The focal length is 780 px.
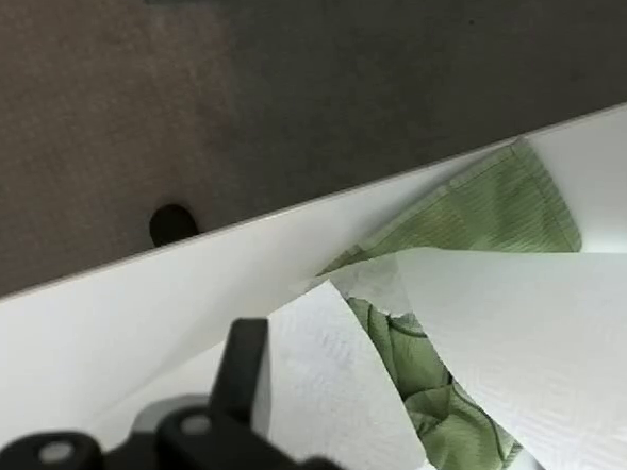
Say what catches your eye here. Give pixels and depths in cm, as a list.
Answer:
- loose towel sheet (588, 352): 47.3 cm

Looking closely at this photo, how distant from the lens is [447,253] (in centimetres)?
61.0

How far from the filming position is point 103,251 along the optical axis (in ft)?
5.045

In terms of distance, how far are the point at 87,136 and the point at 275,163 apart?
0.355 metres

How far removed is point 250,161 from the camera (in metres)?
1.457

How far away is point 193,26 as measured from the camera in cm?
140.2

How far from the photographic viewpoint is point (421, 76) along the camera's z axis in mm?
1381

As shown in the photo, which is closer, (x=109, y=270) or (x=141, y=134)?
(x=109, y=270)

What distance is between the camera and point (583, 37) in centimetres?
133.8

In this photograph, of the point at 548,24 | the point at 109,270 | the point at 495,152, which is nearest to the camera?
the point at 495,152

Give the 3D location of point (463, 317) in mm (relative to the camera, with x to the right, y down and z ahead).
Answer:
(108, 60, 558)

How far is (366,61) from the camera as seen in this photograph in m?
1.384

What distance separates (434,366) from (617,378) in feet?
0.609

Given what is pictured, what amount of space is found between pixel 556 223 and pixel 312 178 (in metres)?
0.875

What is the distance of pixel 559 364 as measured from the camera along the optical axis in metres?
0.484

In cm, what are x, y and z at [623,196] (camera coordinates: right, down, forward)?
(24.2, -3.0, 60.3)

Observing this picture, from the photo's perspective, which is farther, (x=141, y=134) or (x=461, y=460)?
(x=141, y=134)

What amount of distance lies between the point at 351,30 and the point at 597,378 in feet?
3.342
